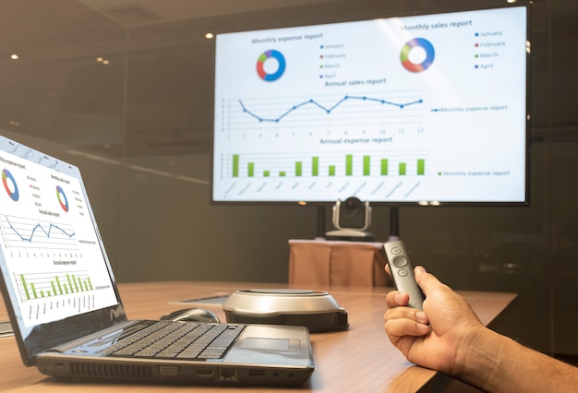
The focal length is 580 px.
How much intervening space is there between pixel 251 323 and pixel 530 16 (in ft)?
5.10

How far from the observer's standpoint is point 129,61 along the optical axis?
2574 mm

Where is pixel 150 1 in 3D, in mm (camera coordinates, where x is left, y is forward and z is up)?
(607, 2537, 853)

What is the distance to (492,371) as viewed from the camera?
695 millimetres

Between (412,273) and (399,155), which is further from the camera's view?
(399,155)

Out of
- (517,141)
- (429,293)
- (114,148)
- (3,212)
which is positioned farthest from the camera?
(114,148)

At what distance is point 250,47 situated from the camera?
2.14 m

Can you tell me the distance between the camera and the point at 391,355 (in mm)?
665

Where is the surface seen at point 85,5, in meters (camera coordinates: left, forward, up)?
(0.81, 2.31, 0.76)

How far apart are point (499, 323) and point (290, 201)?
40.2 inches

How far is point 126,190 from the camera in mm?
2592

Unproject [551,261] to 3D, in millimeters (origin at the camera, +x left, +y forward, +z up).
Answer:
(-951, 2104, -236)

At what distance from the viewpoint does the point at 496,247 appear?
219cm

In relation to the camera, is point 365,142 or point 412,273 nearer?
point 412,273

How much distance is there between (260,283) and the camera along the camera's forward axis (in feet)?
7.11

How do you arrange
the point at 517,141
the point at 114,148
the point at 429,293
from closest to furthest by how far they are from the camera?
the point at 429,293
the point at 517,141
the point at 114,148

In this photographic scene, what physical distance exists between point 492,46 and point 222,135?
976 mm

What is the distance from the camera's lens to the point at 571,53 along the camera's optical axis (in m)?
2.11

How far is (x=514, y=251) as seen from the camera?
85.0 inches

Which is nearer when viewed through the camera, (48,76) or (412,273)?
(412,273)

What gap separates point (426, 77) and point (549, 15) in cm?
60

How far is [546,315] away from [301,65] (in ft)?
4.11

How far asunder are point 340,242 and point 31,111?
1142 mm
